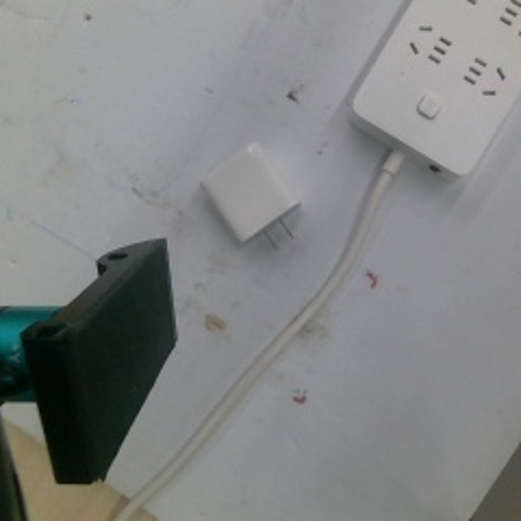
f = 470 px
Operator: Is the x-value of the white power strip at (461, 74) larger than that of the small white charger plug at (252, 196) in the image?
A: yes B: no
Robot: A
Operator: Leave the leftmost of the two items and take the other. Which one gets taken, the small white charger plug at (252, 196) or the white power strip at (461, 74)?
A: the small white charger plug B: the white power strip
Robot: B
